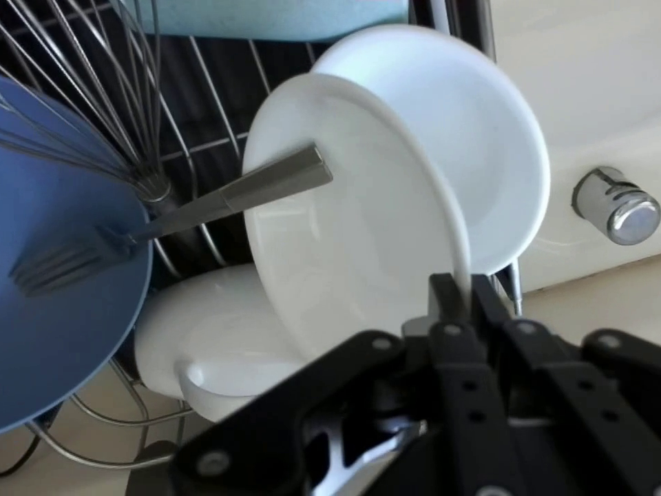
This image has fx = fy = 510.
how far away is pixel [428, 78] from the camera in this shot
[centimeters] 20.8 cm
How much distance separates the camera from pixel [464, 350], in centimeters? 11.5 cm
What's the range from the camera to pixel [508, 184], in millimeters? 221 mm
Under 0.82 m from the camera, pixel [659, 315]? yes
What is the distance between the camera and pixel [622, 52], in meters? 0.353 m
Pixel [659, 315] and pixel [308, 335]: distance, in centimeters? 32.3 cm
